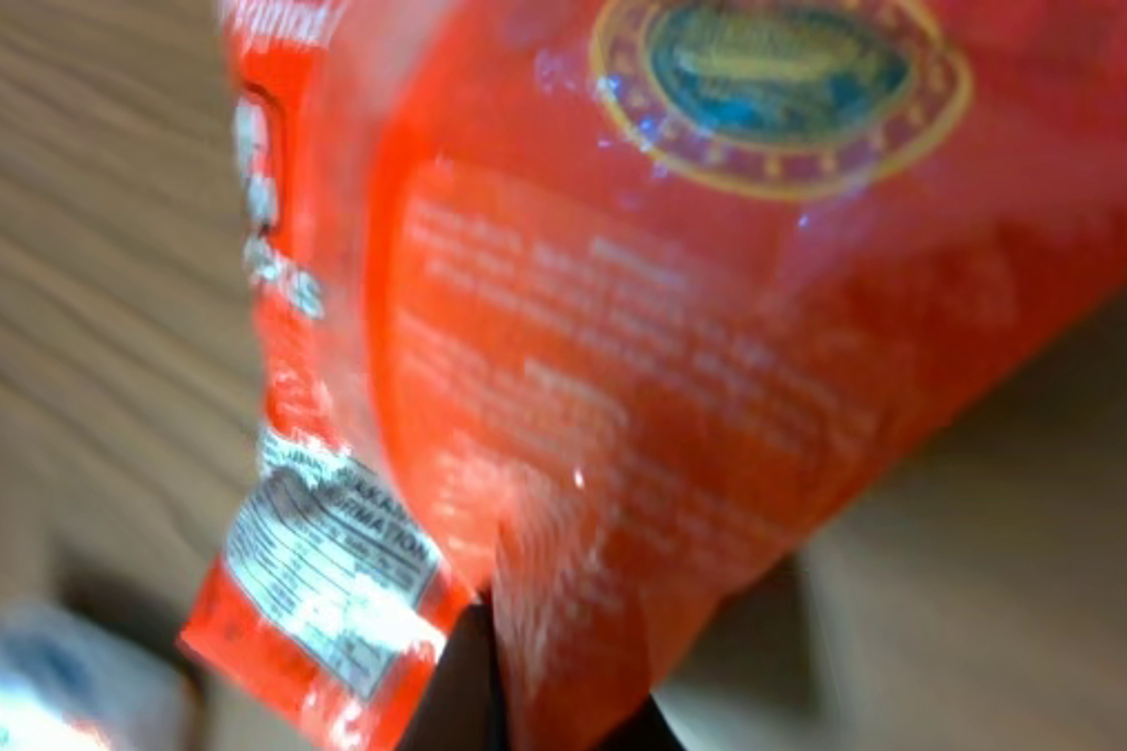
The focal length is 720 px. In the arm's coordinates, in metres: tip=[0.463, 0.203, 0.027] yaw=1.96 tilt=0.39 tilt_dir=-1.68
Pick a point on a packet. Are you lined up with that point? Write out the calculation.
Packet: pixel (699, 229)
Where the gripper would land: (580, 558)
Error right in the picture ≈ 0.019 m
Error up in the picture ≈ 0.055 m
Picture right, in the arm's axes = (cos(yaw), sin(yaw)) = (cos(1.96), sin(1.96)) = (-0.379, 0.925)
Picture up, in the arm's axes = (-sin(yaw), cos(yaw)) = (-0.925, -0.379)
Move = error right × picture right + error up × picture up = 0.019 × (-0.379, 0.925) + 0.055 × (-0.925, -0.379) = (-0.058, -0.003) m
New position = tip + move = (0.463, 0.203) + (-0.058, -0.003) = (0.405, 0.200) m
Distance to move = √((-0.058)² + (-0.003)²) = 0.058 m
Lined up (within 0.02 m)? 0.058 ≥ 0.02, so no
